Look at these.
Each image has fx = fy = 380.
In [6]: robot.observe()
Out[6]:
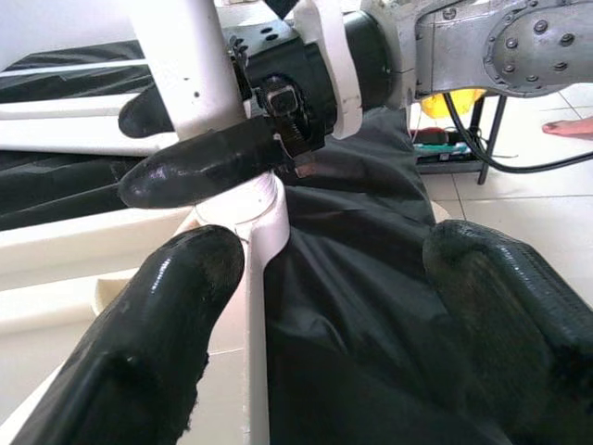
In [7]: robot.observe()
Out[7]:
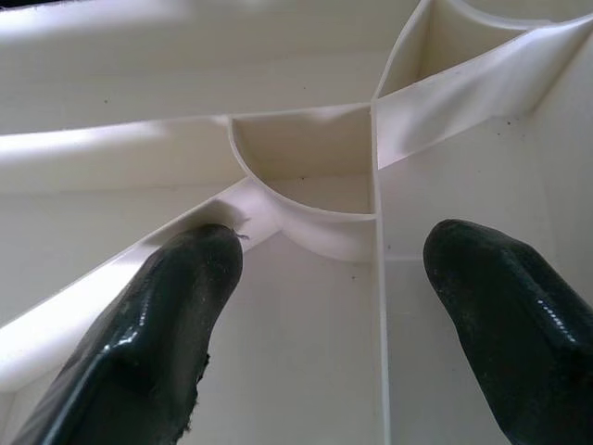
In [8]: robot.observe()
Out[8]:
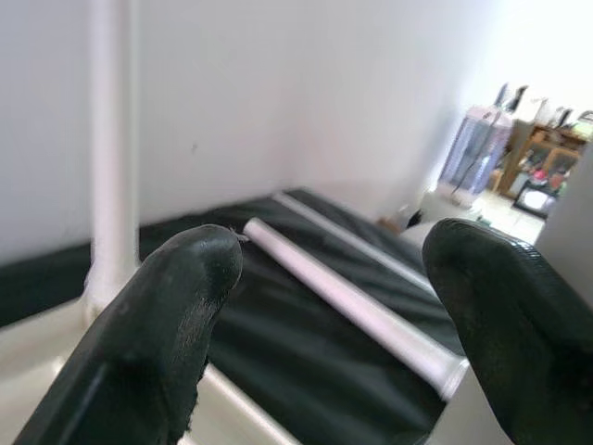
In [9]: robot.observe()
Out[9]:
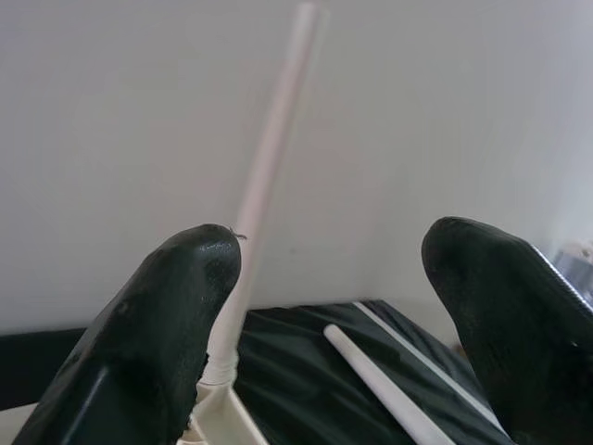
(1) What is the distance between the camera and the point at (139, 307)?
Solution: 6.1 cm
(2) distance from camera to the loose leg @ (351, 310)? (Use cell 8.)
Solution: 57.6 cm
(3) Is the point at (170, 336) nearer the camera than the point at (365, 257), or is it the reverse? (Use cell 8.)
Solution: the point at (170, 336)
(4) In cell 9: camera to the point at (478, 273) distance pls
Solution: 7.9 cm
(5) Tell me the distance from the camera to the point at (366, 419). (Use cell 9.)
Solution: 53.1 cm
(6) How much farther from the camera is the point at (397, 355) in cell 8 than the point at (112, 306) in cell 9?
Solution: 45.6 cm
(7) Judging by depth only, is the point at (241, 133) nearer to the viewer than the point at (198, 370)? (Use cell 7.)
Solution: no
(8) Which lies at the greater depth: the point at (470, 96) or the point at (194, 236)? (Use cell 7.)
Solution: the point at (470, 96)
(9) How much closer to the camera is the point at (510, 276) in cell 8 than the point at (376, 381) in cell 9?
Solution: 51.8 cm
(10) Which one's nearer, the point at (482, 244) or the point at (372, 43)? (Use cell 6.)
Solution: the point at (482, 244)
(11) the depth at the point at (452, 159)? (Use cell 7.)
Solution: 12.3 cm
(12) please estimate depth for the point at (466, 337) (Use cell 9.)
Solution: 8.3 cm
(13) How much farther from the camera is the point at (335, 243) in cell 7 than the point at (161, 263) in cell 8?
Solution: 3.1 cm
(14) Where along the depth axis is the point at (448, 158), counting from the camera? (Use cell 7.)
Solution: 12.3 cm
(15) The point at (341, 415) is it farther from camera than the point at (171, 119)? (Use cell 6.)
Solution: yes
